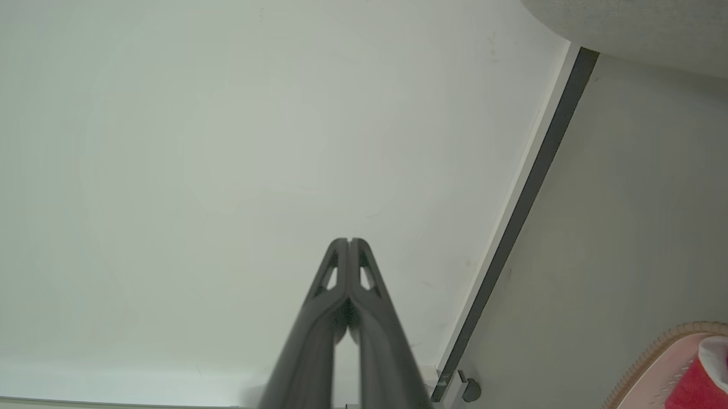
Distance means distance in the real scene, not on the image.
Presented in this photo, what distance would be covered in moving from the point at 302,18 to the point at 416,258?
0.567m

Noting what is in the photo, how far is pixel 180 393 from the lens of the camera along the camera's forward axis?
1005 millimetres

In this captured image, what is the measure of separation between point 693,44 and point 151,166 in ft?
2.514

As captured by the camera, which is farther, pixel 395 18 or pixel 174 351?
pixel 174 351

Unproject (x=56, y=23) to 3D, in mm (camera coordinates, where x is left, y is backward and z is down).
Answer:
(497, -493, -295)

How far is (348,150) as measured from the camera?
25.63 inches

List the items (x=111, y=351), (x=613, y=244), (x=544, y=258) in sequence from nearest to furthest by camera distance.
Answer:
(x=613, y=244)
(x=544, y=258)
(x=111, y=351)

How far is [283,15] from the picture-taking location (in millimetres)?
530

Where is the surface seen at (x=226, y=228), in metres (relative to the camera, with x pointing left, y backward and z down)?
(0.315, -0.714, 0.055)

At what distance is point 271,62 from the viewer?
0.561 meters

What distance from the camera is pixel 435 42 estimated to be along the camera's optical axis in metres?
0.571

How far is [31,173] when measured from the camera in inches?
23.71

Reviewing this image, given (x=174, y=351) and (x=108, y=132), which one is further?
(x=174, y=351)

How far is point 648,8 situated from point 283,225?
0.659m

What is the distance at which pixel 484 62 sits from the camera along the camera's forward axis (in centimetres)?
59.5

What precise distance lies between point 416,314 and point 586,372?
0.429 metres

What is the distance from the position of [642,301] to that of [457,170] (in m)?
0.386

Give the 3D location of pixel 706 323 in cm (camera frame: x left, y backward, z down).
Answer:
(-31.7, -27.9, 11.0)

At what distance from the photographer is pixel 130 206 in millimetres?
664

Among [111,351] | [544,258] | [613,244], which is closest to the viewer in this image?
[613,244]

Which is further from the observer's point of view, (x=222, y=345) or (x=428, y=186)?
(x=222, y=345)

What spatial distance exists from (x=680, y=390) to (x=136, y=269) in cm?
99.5

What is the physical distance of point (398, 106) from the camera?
0.617 metres
